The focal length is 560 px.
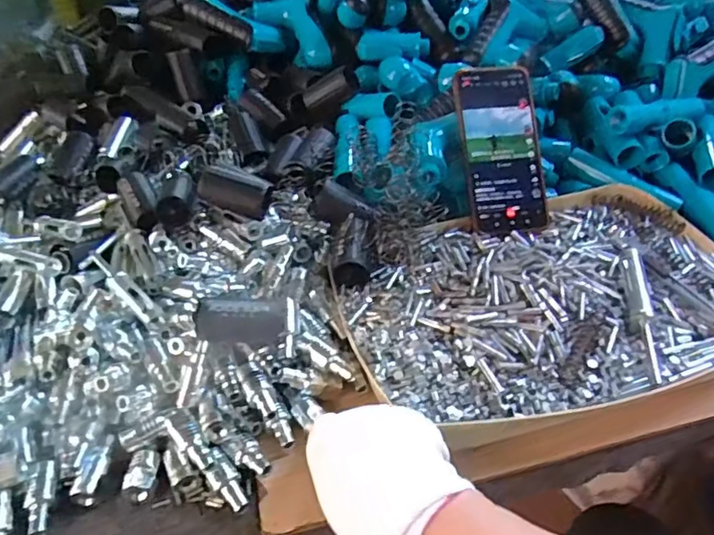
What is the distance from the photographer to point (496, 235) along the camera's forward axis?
0.53m

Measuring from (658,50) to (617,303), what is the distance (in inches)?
15.33

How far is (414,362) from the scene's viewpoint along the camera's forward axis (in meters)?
0.41

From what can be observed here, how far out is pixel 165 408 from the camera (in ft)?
1.40

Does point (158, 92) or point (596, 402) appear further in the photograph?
point (158, 92)

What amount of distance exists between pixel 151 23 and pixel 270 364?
1.811 feet

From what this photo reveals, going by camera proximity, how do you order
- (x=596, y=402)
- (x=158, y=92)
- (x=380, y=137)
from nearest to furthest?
(x=596, y=402) → (x=380, y=137) → (x=158, y=92)

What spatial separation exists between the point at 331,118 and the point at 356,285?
0.824ft

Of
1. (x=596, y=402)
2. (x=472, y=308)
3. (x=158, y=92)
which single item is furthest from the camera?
(x=158, y=92)

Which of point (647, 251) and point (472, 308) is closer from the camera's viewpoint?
point (472, 308)

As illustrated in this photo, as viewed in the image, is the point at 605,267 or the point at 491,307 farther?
the point at 605,267

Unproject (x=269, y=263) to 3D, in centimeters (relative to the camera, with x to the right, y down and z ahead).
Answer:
(-7.9, -0.4, 49.8)

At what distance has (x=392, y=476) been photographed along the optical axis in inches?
13.05

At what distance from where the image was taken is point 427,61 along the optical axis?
696mm

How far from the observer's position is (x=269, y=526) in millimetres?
381

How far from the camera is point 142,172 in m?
0.59

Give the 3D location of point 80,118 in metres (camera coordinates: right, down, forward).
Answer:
(-0.350, -0.188, 0.704)

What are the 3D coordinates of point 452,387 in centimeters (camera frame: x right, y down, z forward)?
(6.8, 8.5, 39.5)

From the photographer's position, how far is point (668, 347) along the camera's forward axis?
1.424 ft

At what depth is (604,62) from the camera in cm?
71.4

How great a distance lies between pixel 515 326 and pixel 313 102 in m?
0.37

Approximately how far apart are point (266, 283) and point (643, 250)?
342 mm

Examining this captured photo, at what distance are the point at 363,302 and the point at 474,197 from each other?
16.2 cm
